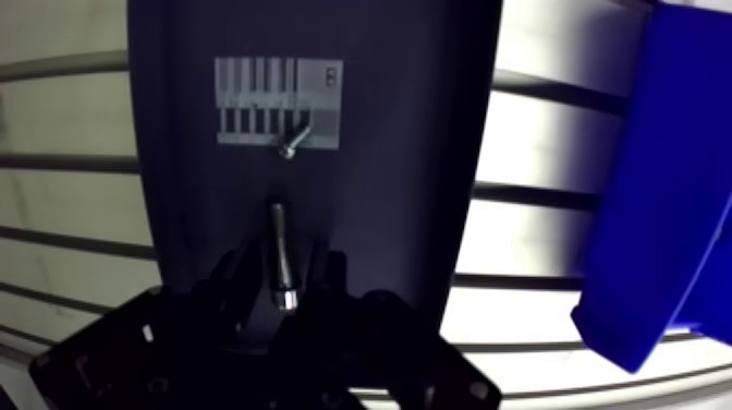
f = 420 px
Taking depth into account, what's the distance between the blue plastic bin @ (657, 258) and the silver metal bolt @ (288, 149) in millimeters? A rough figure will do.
The vector from the blue plastic bin @ (657, 258) to the silver metal bolt @ (288, 149) has a length of 154 millimeters.
